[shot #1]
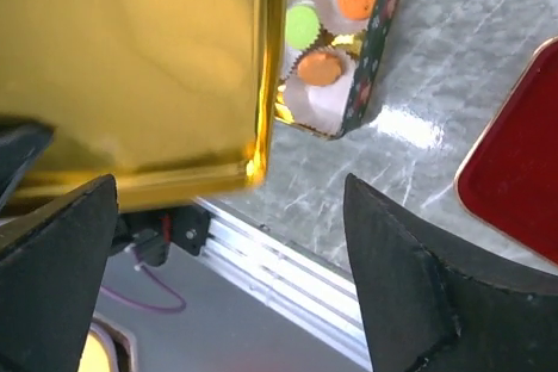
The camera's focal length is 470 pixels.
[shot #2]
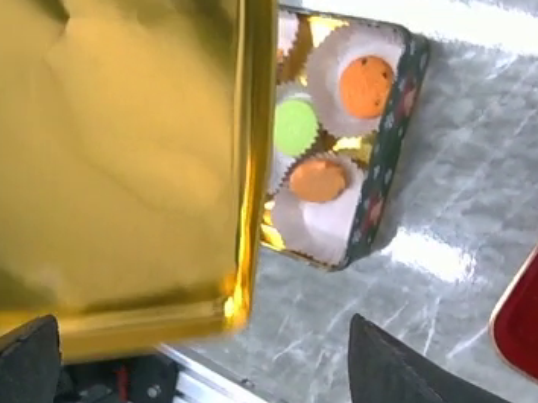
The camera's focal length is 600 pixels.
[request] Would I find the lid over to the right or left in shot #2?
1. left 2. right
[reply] 1
